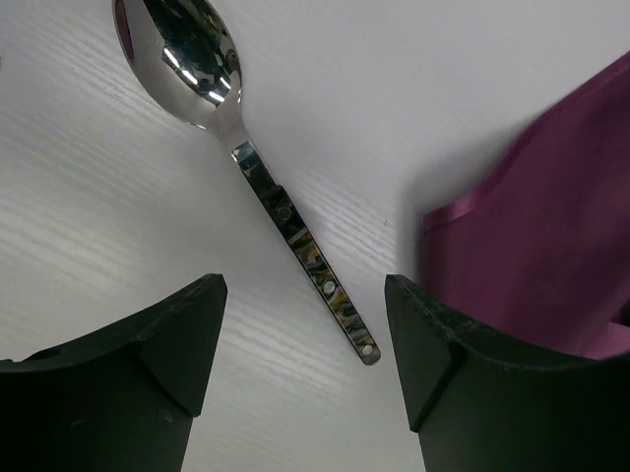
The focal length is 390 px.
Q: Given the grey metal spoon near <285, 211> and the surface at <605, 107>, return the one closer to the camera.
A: The grey metal spoon near <285, 211>
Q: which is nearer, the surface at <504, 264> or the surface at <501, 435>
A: The surface at <501, 435>
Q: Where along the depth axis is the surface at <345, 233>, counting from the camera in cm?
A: ~20.1 centimetres
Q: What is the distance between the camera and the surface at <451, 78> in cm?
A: ~19.4 centimetres
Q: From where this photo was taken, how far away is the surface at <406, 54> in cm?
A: ~18.6 centimetres
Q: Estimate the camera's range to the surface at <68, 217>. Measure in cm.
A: ~17.0 centimetres
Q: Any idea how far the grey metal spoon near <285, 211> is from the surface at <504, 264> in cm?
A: ~12.3 centimetres
